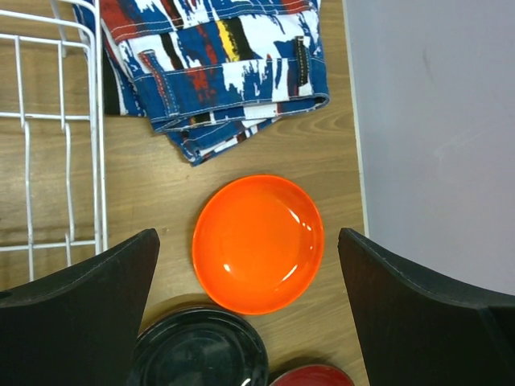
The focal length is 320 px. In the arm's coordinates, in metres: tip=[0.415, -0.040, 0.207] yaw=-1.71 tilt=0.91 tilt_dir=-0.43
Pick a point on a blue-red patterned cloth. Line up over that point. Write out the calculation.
Blue-red patterned cloth: pixel (213, 68)
Where the gripper would land: (190, 212)
Gap right in the picture ≈ 0.016 m
Gap up in the picture ≈ 0.135 m
Picture right, in the arm's axes = (cos(yaw), sin(yaw)) = (cos(-1.71), sin(-1.71)) = (-0.139, -0.990)
Picture up, in the arm's axes = (-sin(yaw), cos(yaw)) = (0.990, -0.139)
Move = gap right · picture right + gap up · picture up = 0.016 · (-0.139, -0.990) + 0.135 · (0.990, -0.139) = (0.131, -0.035) m
Target = tip + move = (0.415, -0.040) + (0.131, -0.035) = (0.546, -0.075) m
Distance to move = √(0.131² + (-0.035)²) = 0.136 m
Lined up before the move (within 0.02 m)? 0.136 ≥ 0.02, so no
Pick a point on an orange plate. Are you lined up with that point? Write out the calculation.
Orange plate: pixel (258, 248)
Where the gripper would land: (190, 212)
Gap right in the picture ≈ 0.074 m
Gap up in the picture ≈ -0.042 m
Picture right, in the arm's axes = (cos(yaw), sin(yaw)) = (cos(-1.71), sin(-1.71)) = (-0.139, -0.990)
Picture up, in the arm's axes = (-sin(yaw), cos(yaw)) = (0.990, -0.139)
Move = gap right · picture right + gap up · picture up = 0.074 · (-0.139, -0.990) + (-0.042) · (0.990, -0.139) = (-0.052, -0.067) m
Target = tip + move = (0.415, -0.040) + (-0.052, -0.067) = (0.363, -0.107) m
Distance to move = √((-0.052)² + (-0.067)²) = 0.085 m
Lined up (within 0.02 m)? 0.085 ≥ 0.02, so no
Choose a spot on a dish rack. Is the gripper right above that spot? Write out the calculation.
Dish rack: pixel (84, 39)
Where the gripper would land: (190, 212)
Gap right in the picture ≈ -0.094 m
Gap up in the picture ≈ 0.159 m
Picture right, in the arm's axes = (cos(yaw), sin(yaw)) = (cos(-1.71), sin(-1.71)) = (-0.139, -0.990)
Picture up, in the arm's axes = (-sin(yaw), cos(yaw)) = (0.990, -0.139)
Move = gap right · picture right + gap up · picture up = -0.094 · (-0.139, -0.990) + 0.159 · (0.990, -0.139) = (0.170, 0.071) m
Target = tip + move = (0.415, -0.040) + (0.170, 0.071) = (0.585, 0.031) m
Distance to move = √(0.170² + 0.071²) = 0.184 m
Lined up (within 0.02 m)? 0.184 ≥ 0.02, so no
